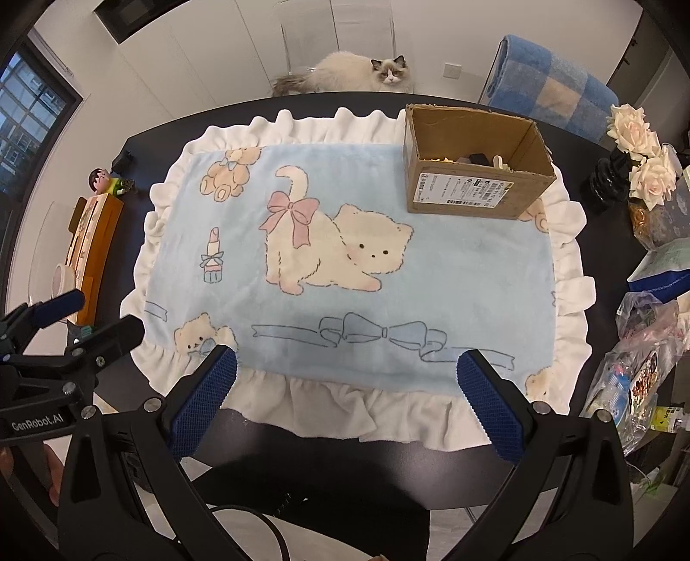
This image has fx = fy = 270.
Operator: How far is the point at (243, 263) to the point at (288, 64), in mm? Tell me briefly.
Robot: It's about 1000 mm.
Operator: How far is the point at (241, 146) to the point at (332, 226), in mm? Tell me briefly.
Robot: It's about 274 mm.
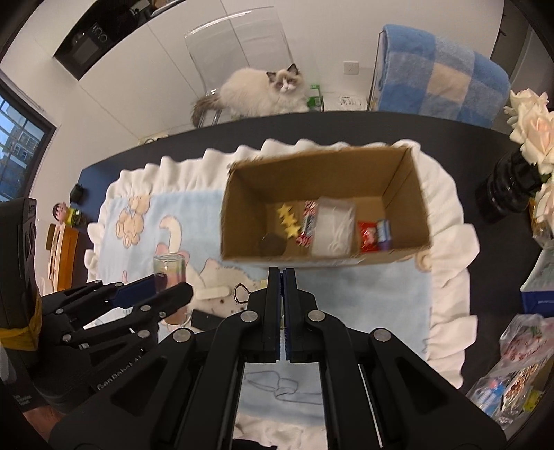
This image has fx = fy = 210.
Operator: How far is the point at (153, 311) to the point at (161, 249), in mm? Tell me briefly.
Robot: It's about 300 mm.
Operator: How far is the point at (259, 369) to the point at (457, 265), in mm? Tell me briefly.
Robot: It's about 339 mm.
